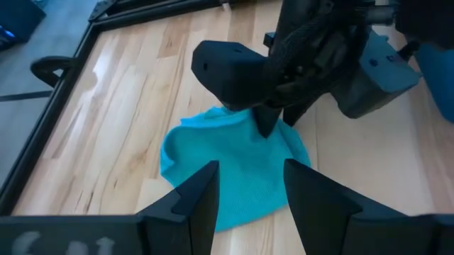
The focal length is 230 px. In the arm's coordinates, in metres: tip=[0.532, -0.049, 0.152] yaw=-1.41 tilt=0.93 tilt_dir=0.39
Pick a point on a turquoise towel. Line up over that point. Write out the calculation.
Turquoise towel: pixel (216, 135)
Going straight down, the gripper lands at: (282, 222)
Error right in the picture ≈ -0.058 m
Error up in the picture ≈ 0.090 m
Picture right, in the arm's axes = (cos(yaw), sin(yaw)) = (cos(-1.41), sin(-1.41)) = (0.160, -0.987)
Picture up, in the arm's axes = (-sin(yaw), cos(yaw)) = (0.987, 0.160)
Move = error right * picture right + error up * picture up = -0.058 * (0.160, -0.987) + 0.090 * (0.987, 0.160) = (0.080, 0.072) m
Target = tip + move = (0.532, -0.049) + (0.080, 0.072) = (0.612, 0.023) m
Distance to move = sqrt(0.080^2 + 0.072^2) = 0.108 m
Lined up before moving (within 0.02 m)? 0.108 >= 0.02, so no
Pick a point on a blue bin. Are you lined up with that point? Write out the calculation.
Blue bin: pixel (435, 60)
Going straight down, the gripper lands at: (282, 222)
Error right in the picture ≈ 0.169 m
Error up in the picture ≈ 0.132 m
Picture right, in the arm's axes = (cos(yaw), sin(yaw)) = (cos(-1.41), sin(-1.41)) = (0.160, -0.987)
Picture up, in the arm's axes = (-sin(yaw), cos(yaw)) = (0.987, 0.160)
Move = error right * picture right + error up * picture up = 0.169 * (0.160, -0.987) + 0.132 * (0.987, 0.160) = (0.157, -0.146) m
Target = tip + move = (0.532, -0.049) + (0.157, -0.146) = (0.689, -0.195) m
Distance to move = sqrt(0.157^2 + (-0.146)^2) = 0.214 m
Lined up (within 0.02 m)? 0.214 >= 0.02, so no
